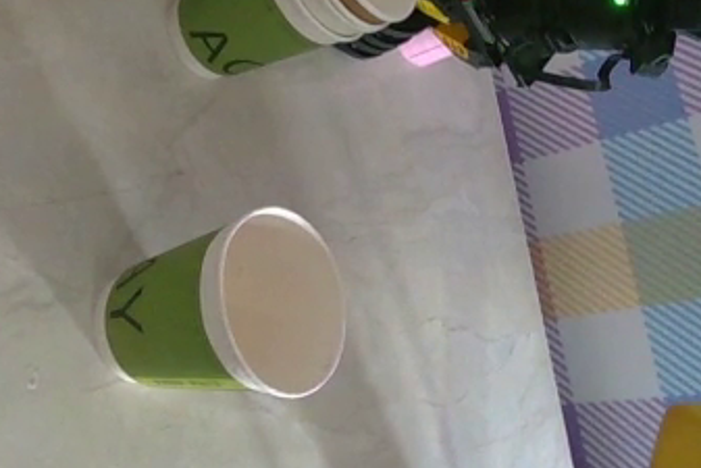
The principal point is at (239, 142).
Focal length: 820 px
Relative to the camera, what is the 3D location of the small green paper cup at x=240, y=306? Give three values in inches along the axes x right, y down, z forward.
(0.0, 2.9, 14.4)
